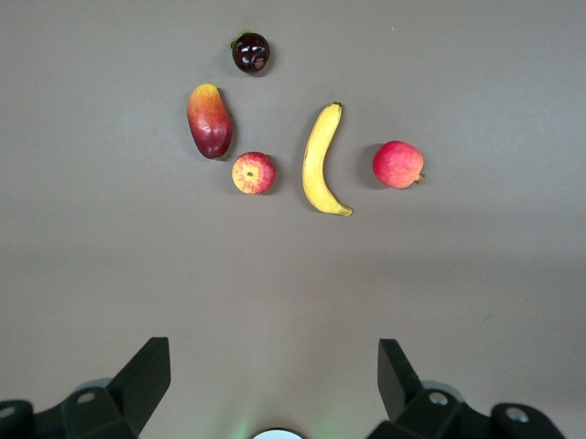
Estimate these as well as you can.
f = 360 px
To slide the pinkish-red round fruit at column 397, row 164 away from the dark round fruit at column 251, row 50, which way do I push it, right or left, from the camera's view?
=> Right.
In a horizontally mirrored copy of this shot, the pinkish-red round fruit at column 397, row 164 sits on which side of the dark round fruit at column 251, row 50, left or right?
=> Left.
